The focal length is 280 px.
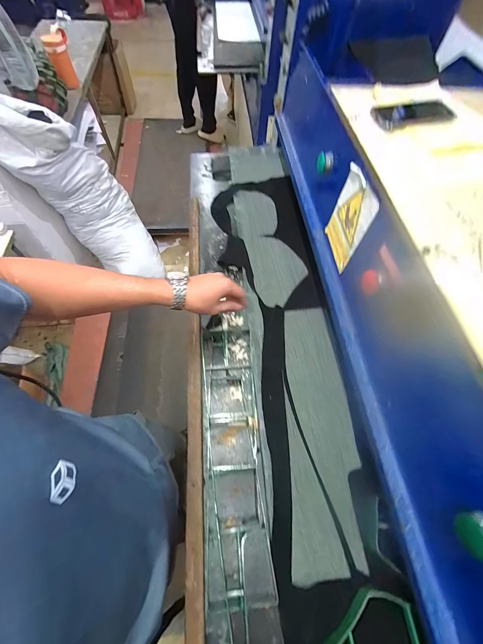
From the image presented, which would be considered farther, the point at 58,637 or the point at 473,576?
the point at 473,576

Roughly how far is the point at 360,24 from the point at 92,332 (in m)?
1.708

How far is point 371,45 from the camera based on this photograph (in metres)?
0.780

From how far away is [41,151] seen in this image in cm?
115.0

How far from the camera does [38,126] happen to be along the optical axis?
106.2cm

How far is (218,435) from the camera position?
54.5 centimetres

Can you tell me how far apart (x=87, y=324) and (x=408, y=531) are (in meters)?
1.679

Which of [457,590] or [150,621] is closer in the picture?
[150,621]

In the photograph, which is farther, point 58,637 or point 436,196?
point 436,196

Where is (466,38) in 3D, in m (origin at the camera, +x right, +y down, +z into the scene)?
(0.693, -0.872, 0.845)

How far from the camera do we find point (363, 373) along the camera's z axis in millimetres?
495

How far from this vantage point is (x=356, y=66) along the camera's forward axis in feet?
2.706

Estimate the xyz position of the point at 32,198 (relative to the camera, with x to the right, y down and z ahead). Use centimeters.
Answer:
(-106.2, -62.8, 140.1)

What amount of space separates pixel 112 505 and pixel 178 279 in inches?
12.50

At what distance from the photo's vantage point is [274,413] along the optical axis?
558 mm

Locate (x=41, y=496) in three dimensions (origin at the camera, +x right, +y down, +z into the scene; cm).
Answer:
(-14.6, 12.7, 20.1)

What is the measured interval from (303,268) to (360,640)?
761 mm

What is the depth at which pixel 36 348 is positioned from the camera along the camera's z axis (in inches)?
67.60

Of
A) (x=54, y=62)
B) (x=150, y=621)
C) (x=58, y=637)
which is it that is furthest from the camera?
(x=54, y=62)

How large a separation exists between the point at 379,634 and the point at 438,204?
2.529 feet

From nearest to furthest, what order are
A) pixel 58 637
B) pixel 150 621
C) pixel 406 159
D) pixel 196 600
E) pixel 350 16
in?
pixel 58 637 < pixel 150 621 < pixel 196 600 < pixel 406 159 < pixel 350 16

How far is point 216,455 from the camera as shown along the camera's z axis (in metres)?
0.530

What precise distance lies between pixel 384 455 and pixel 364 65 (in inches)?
41.65
